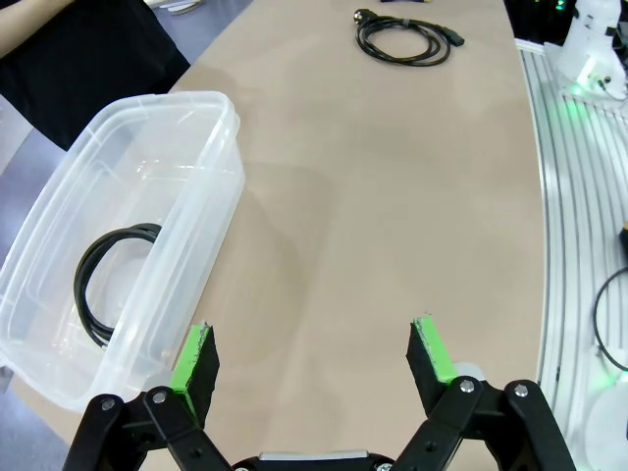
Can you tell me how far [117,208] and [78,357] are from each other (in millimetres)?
199

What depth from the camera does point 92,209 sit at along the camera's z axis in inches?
15.33

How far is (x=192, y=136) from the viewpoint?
393mm

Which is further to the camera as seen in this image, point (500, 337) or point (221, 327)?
point (221, 327)

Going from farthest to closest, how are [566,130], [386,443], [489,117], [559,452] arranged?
[566,130] → [489,117] → [386,443] → [559,452]

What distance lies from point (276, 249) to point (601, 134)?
2.416 ft

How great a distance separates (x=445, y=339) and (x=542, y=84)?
714 millimetres

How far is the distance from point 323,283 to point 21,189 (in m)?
2.77

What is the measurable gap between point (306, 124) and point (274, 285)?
23.2 centimetres

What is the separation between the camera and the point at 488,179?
1.254ft

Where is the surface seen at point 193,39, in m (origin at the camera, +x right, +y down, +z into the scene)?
(-0.947, -1.595, 2.385)

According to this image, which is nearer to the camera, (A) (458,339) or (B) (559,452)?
(B) (559,452)

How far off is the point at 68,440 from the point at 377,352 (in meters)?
0.36

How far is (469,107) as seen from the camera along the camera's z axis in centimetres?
44.5

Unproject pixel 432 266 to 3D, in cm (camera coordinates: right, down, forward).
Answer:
(11.8, 2.4, 34.2)

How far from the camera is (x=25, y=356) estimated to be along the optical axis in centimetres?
25.6

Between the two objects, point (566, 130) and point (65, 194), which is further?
point (566, 130)

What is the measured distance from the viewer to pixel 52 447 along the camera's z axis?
113.0 centimetres

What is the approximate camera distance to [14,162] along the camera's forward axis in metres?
2.21

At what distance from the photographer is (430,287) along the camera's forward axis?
1.086ft

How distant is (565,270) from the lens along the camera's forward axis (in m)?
0.46

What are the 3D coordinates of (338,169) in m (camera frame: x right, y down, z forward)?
(0.029, -0.086, 0.417)

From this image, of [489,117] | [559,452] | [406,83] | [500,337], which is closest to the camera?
[559,452]
